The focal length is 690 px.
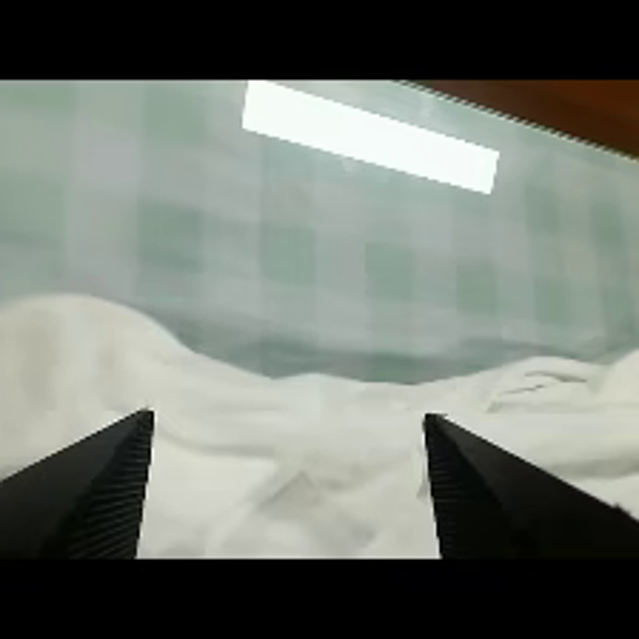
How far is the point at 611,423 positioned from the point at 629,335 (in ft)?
0.273

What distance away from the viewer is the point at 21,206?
0.361 metres

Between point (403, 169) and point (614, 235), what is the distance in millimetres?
223

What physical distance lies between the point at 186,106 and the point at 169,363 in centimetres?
16.1

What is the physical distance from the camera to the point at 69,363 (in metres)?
0.354

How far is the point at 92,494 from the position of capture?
0.291 ft

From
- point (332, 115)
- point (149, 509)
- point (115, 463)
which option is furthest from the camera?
point (332, 115)

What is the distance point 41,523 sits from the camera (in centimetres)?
7.8

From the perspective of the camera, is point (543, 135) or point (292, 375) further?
point (543, 135)

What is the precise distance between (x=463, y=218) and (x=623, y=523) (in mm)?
450

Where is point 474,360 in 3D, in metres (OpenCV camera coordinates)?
(0.125, 0.021, 0.485)

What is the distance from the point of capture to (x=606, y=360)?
55.2 centimetres

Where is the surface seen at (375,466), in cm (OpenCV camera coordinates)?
(4.8, 8.5, 42.7)

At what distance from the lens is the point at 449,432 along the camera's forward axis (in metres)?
0.110

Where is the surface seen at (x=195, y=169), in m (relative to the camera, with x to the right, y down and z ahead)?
(-0.062, -0.097, 0.414)

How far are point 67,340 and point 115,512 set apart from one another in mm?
273

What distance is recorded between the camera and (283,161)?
445mm

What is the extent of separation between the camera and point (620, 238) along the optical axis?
59.5 centimetres

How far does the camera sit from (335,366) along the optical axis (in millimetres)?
430

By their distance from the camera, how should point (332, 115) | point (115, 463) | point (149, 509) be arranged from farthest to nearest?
1. point (332, 115)
2. point (149, 509)
3. point (115, 463)

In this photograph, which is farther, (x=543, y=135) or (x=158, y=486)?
(x=543, y=135)

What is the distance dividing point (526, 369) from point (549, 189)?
16.2cm

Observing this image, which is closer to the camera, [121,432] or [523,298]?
[121,432]
